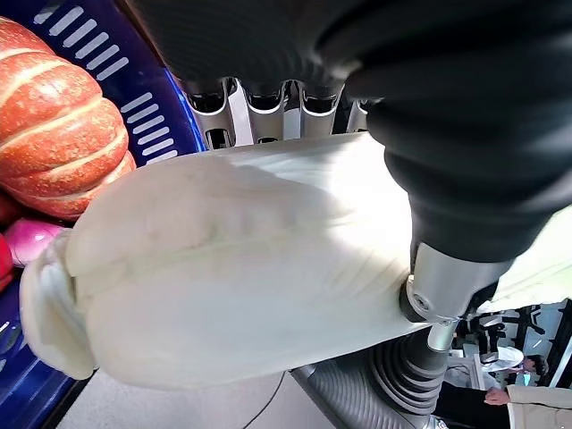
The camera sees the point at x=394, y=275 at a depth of 10.6 cm.
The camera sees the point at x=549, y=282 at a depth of 13.6 cm.
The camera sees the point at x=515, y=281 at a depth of 13.2 cm.
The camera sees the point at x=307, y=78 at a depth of 7.1 cm.
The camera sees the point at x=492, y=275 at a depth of 7.6 cm.
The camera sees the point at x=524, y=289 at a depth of 13.5 cm.
